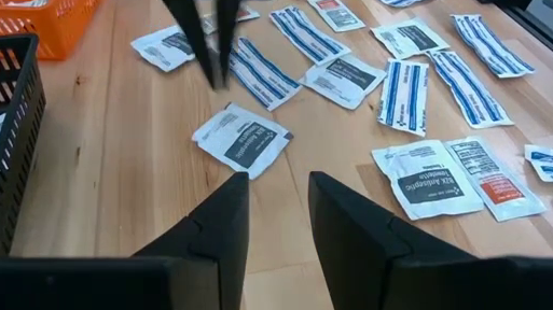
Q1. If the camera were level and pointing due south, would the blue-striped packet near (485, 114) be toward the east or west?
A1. West

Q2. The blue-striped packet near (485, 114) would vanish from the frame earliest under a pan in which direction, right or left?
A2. Left

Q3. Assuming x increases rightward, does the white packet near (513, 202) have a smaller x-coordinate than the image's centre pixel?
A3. No

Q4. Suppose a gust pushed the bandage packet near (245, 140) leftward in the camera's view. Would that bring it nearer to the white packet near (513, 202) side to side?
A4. No

